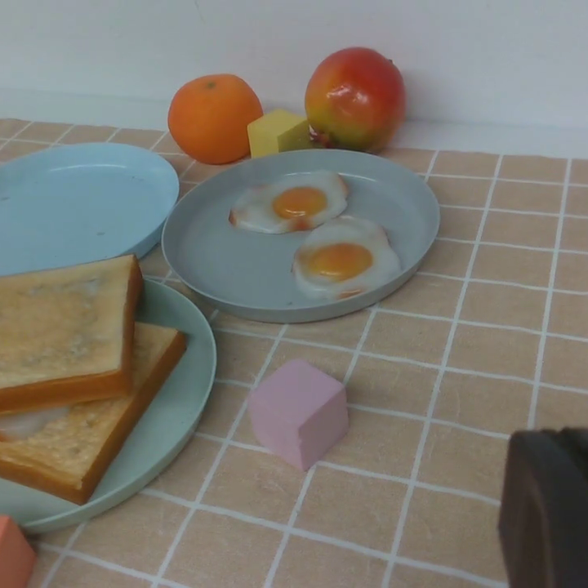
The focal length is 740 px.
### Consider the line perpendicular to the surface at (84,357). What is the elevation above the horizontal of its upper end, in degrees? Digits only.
88

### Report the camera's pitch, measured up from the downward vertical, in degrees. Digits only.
50

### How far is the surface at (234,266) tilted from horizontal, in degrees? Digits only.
1

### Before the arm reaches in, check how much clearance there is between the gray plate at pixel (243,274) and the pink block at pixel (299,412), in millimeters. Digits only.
62

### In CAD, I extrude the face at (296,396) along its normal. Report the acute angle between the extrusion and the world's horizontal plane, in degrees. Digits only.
88

